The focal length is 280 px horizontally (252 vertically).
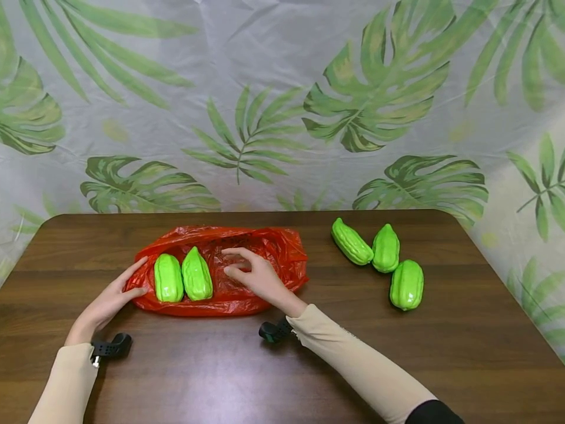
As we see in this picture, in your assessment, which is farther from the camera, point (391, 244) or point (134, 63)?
point (391, 244)

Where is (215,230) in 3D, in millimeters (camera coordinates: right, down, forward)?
(-140, 42, 581)

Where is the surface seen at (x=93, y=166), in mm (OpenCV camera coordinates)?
(-379, -102, 533)

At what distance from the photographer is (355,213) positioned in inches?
29.89

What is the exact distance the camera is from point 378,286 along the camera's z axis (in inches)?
23.03

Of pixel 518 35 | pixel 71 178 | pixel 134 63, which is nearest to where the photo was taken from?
pixel 134 63

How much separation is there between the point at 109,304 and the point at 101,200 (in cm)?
30.2

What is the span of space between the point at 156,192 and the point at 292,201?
0.312m

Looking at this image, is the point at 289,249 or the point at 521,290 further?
the point at 521,290

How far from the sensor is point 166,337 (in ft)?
1.543

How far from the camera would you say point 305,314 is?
41.2 cm

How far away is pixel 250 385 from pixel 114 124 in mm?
524

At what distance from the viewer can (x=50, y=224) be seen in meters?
0.602

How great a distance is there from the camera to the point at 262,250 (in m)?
0.614

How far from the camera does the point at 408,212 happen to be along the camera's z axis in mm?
783

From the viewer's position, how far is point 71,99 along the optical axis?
425 millimetres

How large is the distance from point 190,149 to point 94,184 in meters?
0.241

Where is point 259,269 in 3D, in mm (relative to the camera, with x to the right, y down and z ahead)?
(-37, 103, 457)

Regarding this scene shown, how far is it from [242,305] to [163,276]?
0.156 metres

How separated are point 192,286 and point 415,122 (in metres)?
0.515

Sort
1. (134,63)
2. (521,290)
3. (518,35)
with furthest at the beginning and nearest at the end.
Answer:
(521,290), (518,35), (134,63)

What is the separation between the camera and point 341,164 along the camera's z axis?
61.0 centimetres

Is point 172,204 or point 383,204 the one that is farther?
point 383,204
